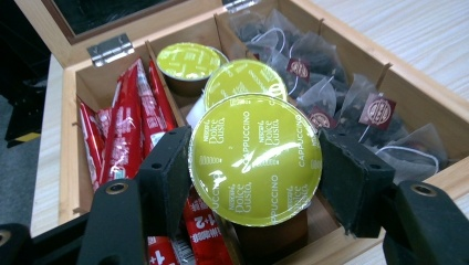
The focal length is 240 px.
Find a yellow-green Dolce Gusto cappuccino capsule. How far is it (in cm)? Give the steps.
Position in the image: (256, 157)
Opposite edges: (189, 160), (321, 160)
Apparent span = 321 − 189 = 132 px
Physical span ≈ 4.8 cm
Distance = focal length × physical span / apparent span = 240 × 4.8 / 132 = 8.7 cm
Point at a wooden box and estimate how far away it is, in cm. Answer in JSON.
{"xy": [193, 20], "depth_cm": 23.2}
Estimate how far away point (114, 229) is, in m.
0.052
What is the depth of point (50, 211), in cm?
21.8
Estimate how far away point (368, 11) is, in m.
0.317
